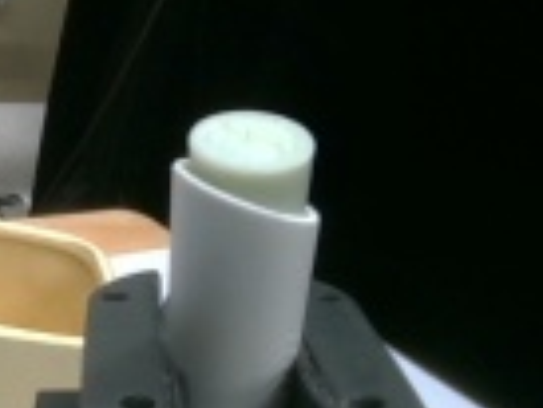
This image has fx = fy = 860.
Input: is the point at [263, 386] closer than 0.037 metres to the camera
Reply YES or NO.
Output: NO.
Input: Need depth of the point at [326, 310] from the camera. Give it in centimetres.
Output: About 10.2 centimetres.
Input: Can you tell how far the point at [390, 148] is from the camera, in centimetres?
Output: Close to 145.5 centimetres.
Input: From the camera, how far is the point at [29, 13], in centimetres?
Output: Depth: 170.7 centimetres.
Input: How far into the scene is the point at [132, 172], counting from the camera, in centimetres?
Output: Its depth is about 164.6 centimetres.
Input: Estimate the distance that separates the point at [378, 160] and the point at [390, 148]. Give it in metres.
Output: Approximately 0.029 metres.
